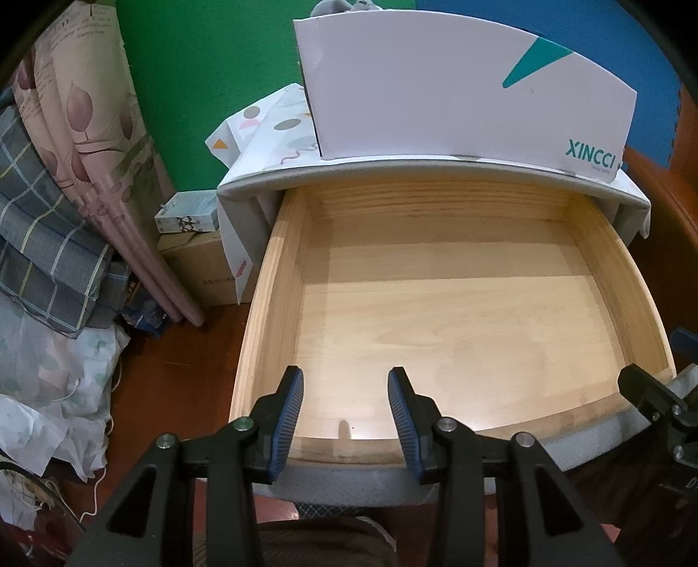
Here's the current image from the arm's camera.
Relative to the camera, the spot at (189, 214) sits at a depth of 21.7 inches.
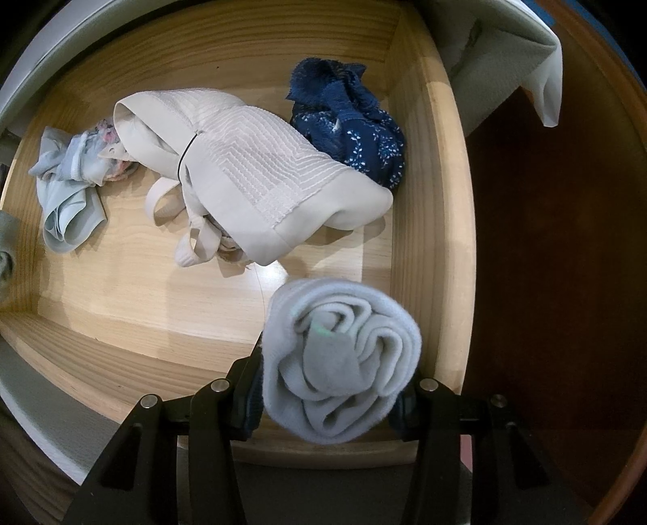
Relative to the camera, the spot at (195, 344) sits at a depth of 6.7 inches.
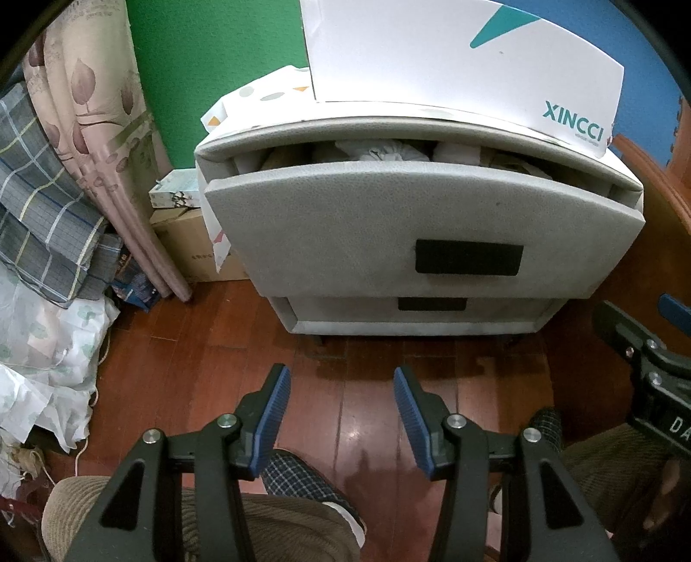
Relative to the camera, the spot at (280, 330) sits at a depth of 24.1 inches.
